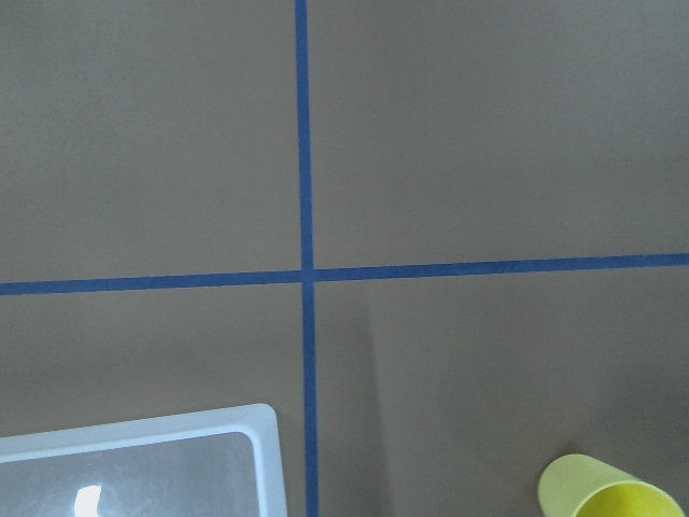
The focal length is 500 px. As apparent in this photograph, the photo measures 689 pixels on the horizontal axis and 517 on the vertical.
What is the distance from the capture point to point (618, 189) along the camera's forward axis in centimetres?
38.6

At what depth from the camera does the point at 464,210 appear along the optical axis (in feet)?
1.28

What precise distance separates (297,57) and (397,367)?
257 millimetres

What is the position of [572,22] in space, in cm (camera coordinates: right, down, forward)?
(17.8, -18.7, 39.1)

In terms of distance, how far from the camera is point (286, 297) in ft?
1.29

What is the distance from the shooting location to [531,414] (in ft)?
1.26

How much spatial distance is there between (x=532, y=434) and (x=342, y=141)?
269 millimetres

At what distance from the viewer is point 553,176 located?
1.273 ft

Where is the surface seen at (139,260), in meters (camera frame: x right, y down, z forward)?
(-0.163, -0.001, 0.397)

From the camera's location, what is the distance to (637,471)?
1.243ft

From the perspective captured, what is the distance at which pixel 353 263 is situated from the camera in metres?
0.39

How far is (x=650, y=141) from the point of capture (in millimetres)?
386

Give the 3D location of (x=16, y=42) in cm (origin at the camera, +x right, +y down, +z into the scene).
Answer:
(-26.8, -17.9, 40.6)

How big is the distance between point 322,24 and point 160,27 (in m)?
0.13

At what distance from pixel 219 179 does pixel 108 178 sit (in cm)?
8.9

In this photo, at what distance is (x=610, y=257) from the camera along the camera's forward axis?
1.261ft

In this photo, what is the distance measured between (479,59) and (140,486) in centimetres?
42.6

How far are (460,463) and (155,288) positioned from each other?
0.897 feet
